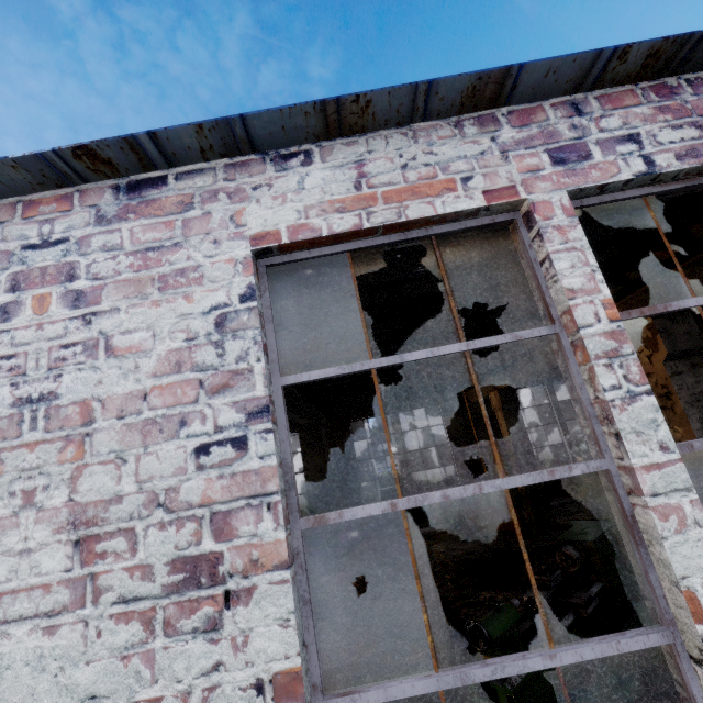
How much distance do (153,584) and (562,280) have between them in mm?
2645

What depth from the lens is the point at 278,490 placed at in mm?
1758

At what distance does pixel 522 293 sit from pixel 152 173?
4.66 meters

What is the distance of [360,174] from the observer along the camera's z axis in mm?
2262

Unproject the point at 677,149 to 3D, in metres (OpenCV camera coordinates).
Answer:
(2.05, -1.27, 2.22)

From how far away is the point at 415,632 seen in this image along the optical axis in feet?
18.6

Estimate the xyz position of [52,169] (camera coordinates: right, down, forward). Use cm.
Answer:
(-186, -113, 219)

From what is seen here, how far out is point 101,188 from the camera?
7.59 ft

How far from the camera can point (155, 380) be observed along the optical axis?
194 cm

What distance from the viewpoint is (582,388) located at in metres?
1.96

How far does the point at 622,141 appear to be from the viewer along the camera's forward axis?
2252 millimetres

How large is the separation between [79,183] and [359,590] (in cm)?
858

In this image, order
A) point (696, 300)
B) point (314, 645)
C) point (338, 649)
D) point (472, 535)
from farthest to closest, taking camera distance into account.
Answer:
1. point (472, 535)
2. point (338, 649)
3. point (696, 300)
4. point (314, 645)

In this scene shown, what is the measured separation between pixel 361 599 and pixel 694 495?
289 inches

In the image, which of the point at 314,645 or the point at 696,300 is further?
the point at 696,300

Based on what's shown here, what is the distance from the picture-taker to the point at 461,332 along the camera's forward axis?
604 cm

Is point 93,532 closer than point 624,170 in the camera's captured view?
Yes

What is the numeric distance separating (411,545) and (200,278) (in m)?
9.31

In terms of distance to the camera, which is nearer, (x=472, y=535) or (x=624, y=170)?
(x=624, y=170)

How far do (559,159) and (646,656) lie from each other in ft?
15.3

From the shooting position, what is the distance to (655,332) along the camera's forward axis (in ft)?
16.0

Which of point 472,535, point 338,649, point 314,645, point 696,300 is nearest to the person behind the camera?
point 314,645

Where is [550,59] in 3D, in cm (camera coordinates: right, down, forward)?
(120, -175, 211)
